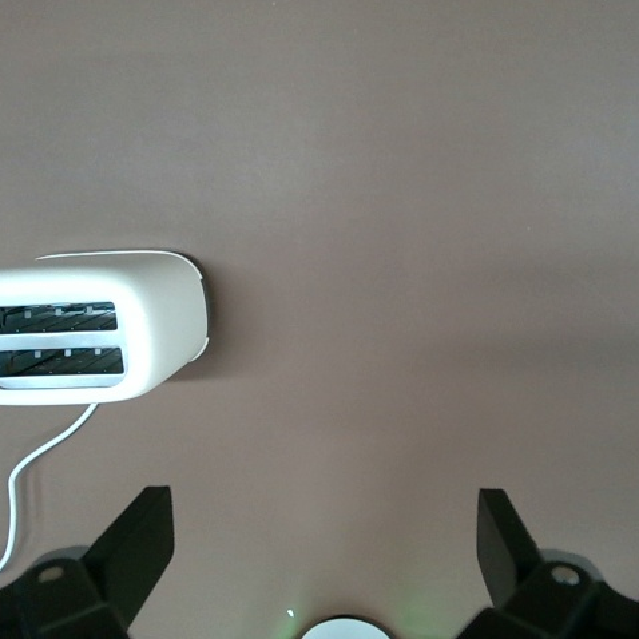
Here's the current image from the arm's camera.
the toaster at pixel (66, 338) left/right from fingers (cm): left: 26.4
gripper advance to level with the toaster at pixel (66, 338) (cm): 32.2
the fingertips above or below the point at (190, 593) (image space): above
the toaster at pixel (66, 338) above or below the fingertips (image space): above
